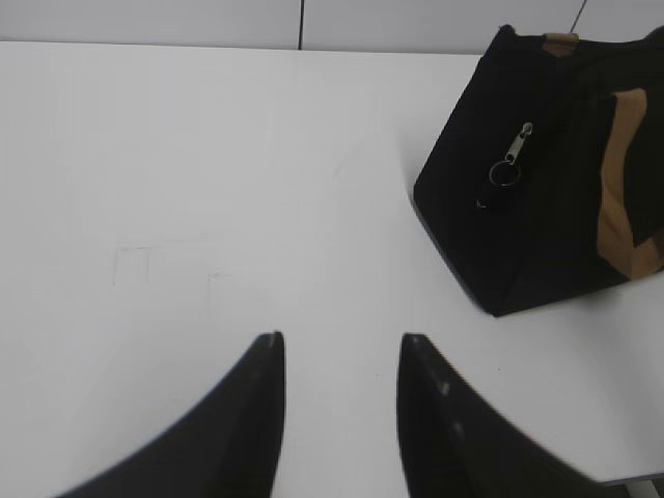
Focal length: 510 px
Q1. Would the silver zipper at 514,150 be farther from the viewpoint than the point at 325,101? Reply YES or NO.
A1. NO

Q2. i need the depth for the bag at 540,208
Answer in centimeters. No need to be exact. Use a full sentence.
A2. Seen from the camera, the bag at 540,208 lies at a depth of 36 cm.

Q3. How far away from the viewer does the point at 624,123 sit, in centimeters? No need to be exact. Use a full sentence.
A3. Measured from the camera, the point at 624,123 is 34 cm away.

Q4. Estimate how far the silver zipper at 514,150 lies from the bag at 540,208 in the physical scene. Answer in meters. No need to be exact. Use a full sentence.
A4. The Euclidean distance from the bag at 540,208 to the silver zipper at 514,150 measures 0.05 m.

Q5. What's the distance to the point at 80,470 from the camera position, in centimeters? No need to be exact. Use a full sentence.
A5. The distance from the camera to the point at 80,470 is 32 cm.

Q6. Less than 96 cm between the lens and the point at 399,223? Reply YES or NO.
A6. YES

